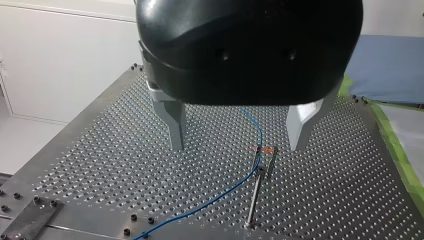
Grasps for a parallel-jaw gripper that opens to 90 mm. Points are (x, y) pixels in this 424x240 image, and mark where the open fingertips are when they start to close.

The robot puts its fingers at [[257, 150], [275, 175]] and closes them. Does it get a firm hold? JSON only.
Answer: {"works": true}

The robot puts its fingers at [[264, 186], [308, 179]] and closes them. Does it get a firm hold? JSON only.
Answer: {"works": false, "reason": "misses"}

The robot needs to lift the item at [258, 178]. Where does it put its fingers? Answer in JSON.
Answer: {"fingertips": [[241, 165], [282, 158]]}

